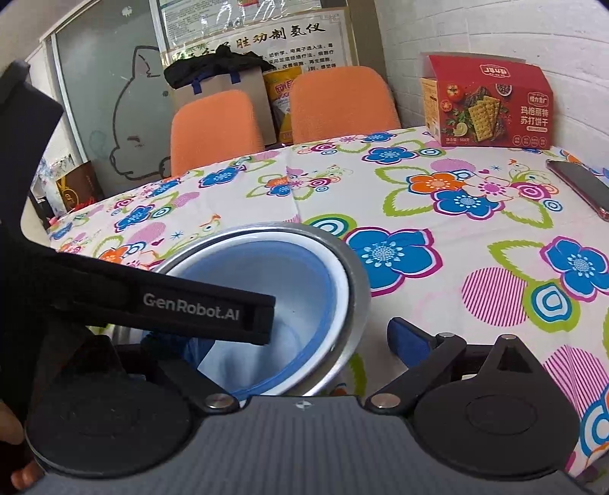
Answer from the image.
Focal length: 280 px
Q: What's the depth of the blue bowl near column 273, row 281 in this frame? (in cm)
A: 15.7 centimeters
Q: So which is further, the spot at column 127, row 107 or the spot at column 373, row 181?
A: the spot at column 127, row 107
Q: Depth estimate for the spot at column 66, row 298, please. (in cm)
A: 6.2 centimeters
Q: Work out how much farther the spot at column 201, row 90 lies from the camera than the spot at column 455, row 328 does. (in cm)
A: 90.3 centimeters
